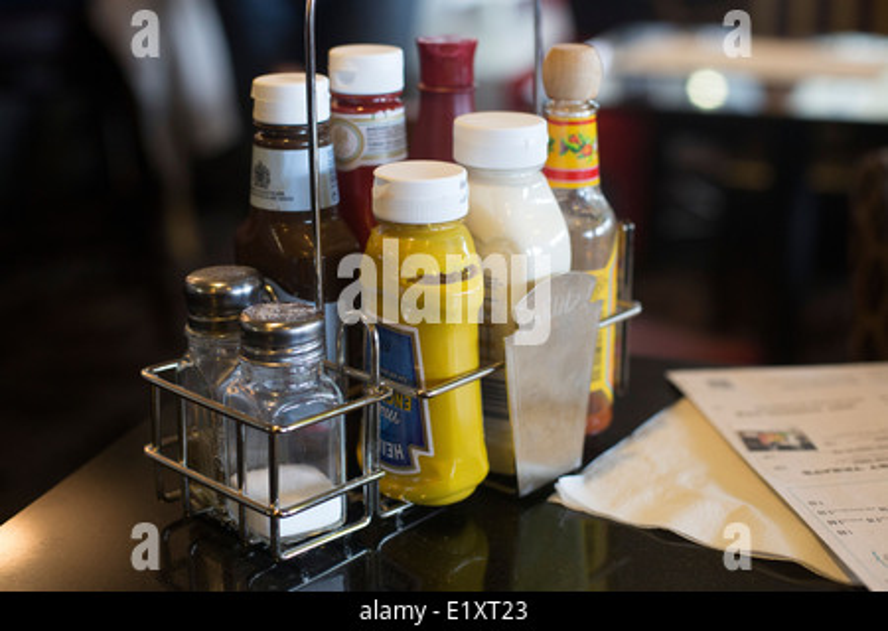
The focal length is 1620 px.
Input: For this image, determine the depth of the yellow mustard bottle at pixel x=425, y=330.
1. 1126 mm
2. 707 mm
Output: 2. 707 mm
Input: What's the 3D distance the yellow mustard bottle at pixel x=425, y=330 to the condiment bottle at pixel x=583, y=198?
1. 130 mm
2. 266 mm
Output: 1. 130 mm
Input: Depth of the red ketchup bottle at pixel x=366, y=123 from the viewer?
1. 1375 mm
2. 757 mm
3. 2499 mm
Output: 2. 757 mm
Input: Need depth of the brown sauce bottle at pixel x=293, y=198 from the camera.
1. 737 mm
2. 1051 mm
Output: 1. 737 mm
Input: Need depth of the white squeeze bottle at pixel x=510, y=239 from the camera.
1. 738 mm
2. 1296 mm
Output: 1. 738 mm
Input: What depth would a depth sensor at the camera report for the salt shaker at pixel x=212, y=363?
1. 722 mm
2. 212 mm
3. 391 mm
4. 1335 mm
Output: 1. 722 mm
